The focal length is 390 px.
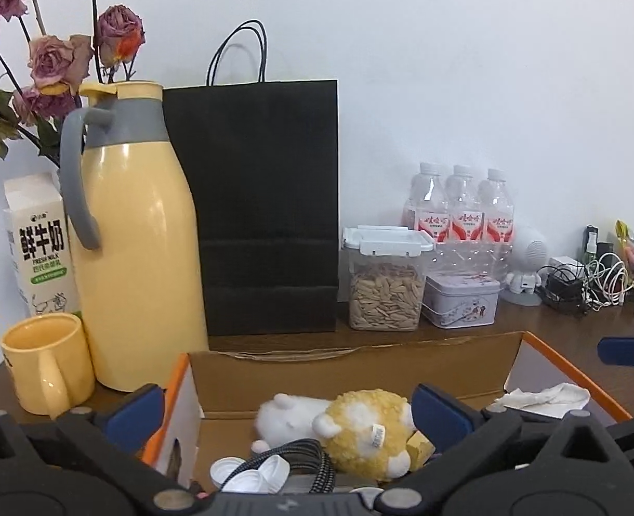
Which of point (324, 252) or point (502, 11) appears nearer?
point (324, 252)

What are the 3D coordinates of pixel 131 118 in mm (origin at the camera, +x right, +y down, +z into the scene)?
(-172, -136, 322)

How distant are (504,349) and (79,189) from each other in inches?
16.32

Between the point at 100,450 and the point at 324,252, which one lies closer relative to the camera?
the point at 100,450

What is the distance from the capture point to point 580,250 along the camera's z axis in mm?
685

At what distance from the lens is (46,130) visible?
15.64 inches

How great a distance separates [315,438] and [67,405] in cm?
21.9

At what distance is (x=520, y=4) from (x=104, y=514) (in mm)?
839

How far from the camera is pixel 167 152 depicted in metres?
0.36

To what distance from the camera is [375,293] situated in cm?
50.2

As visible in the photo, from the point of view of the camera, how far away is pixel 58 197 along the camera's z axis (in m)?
0.40

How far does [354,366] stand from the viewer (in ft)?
1.08

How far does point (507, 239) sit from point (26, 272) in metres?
0.70

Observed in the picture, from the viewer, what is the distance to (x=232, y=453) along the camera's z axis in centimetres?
28.0

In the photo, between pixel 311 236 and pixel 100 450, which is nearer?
pixel 100 450

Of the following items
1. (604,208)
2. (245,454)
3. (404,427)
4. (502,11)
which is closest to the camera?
(404,427)

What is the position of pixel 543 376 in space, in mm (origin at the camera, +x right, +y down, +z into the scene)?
(214, 105, 307)

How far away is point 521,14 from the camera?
21.60 inches

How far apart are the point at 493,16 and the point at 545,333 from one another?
545 millimetres

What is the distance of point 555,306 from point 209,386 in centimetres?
59.6

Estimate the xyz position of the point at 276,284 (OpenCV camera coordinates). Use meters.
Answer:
(-0.052, 0.034, 0.499)

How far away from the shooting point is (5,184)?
1.184 feet

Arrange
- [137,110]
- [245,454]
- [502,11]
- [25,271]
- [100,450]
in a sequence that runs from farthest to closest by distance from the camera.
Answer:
[502,11] → [25,271] → [137,110] → [245,454] → [100,450]
